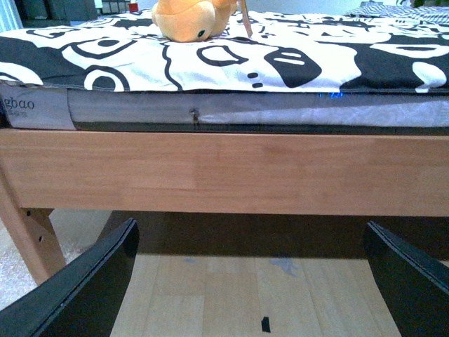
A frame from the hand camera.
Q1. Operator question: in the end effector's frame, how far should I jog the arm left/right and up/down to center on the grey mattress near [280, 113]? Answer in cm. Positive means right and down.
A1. (7.4, 6.0)

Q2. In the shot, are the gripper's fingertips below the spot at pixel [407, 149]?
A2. yes

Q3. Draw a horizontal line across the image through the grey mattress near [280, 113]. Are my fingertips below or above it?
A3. below

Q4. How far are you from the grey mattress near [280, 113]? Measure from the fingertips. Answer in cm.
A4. 33.3

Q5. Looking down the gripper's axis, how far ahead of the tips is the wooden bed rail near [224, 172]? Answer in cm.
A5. 31.8

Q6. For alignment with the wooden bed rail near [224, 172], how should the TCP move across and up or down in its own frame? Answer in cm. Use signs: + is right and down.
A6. (-0.7, 15.8)

